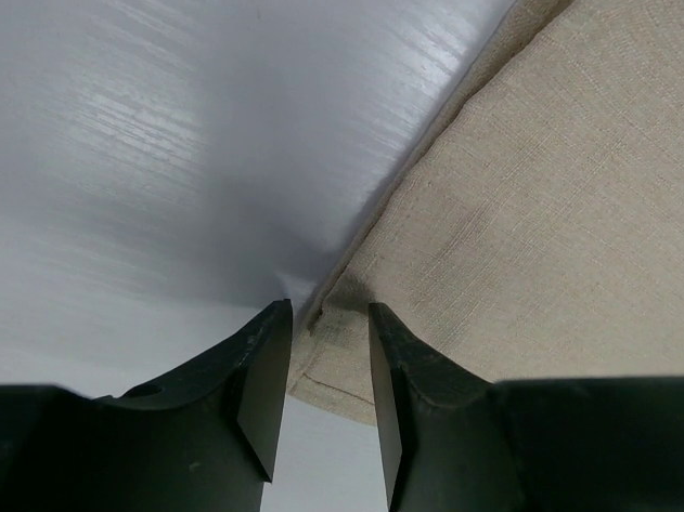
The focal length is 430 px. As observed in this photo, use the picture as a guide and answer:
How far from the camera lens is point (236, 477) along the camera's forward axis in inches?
3.20

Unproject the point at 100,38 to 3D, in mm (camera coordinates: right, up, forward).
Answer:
(-60, 54, 106)

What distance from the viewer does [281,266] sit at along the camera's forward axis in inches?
5.82

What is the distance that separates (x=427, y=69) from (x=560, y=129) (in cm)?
5.0

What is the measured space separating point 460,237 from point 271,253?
0.219ft

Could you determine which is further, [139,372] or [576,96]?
[139,372]

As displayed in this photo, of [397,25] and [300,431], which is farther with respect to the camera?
[300,431]

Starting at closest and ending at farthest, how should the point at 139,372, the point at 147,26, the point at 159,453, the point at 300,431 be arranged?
the point at 159,453
the point at 147,26
the point at 139,372
the point at 300,431

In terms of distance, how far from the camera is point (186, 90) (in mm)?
115

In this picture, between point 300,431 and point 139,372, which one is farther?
point 300,431

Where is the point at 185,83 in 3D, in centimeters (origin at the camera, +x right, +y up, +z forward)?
(-4.2, 4.6, 11.4)

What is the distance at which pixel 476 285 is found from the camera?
164 millimetres

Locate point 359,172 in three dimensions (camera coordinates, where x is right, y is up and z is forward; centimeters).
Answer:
(0.5, 2.6, 13.4)

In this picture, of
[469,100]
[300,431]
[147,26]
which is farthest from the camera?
[300,431]

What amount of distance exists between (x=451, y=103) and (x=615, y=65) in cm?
5.1

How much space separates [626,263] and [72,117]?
0.199m

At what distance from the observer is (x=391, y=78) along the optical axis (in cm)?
12.1

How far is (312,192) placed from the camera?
0.135 m

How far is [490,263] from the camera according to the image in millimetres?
159

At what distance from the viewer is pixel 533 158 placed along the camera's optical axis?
14.0 centimetres

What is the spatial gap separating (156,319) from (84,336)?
0.087 feet

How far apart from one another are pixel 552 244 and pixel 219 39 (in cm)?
13.1

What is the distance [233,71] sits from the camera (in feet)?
0.375
